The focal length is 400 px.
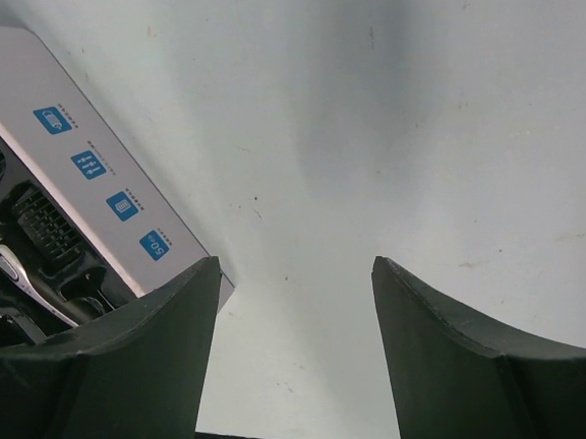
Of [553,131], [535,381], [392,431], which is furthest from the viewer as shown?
[392,431]

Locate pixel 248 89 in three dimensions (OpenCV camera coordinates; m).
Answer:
(-0.023, -0.068, 0.213)

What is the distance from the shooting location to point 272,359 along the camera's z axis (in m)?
0.301

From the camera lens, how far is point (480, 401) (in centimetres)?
6.3

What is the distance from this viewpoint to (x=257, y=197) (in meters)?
0.241

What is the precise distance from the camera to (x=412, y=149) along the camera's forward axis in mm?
201

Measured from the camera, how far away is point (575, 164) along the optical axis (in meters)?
0.182

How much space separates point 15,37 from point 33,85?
0.032m

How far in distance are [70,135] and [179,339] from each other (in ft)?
0.560

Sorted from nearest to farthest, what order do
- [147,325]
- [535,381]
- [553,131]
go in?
1. [535,381]
2. [147,325]
3. [553,131]

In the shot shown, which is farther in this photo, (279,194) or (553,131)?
(279,194)

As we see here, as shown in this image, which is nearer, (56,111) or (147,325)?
(147,325)

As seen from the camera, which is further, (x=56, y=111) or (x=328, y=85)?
(x=56, y=111)

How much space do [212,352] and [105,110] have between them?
19.3 centimetres

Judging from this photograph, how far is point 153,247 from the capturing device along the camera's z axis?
0.768 feet

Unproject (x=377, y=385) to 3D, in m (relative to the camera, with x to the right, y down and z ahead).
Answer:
(0.060, 0.116, 0.283)

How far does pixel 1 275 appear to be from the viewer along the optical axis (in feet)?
0.910

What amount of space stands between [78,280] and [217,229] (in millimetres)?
89

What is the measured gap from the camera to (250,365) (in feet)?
1.024

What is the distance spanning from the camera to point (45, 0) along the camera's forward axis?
22.9 cm

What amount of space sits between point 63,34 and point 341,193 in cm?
18.5

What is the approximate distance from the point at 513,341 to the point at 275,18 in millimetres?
177

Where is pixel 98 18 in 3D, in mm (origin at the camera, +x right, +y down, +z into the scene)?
(-107, -111, 223)
